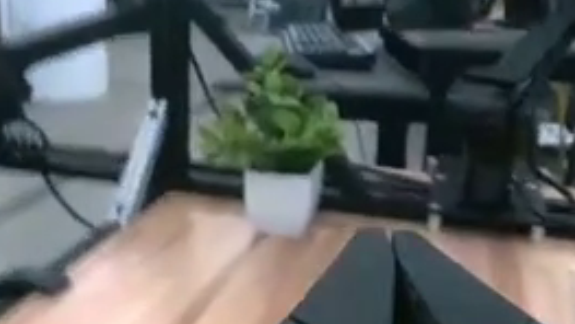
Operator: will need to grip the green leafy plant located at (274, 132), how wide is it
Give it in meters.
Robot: That'd be about 0.108 m.
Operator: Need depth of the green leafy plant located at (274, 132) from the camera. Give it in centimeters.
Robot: About 67.6 cm.
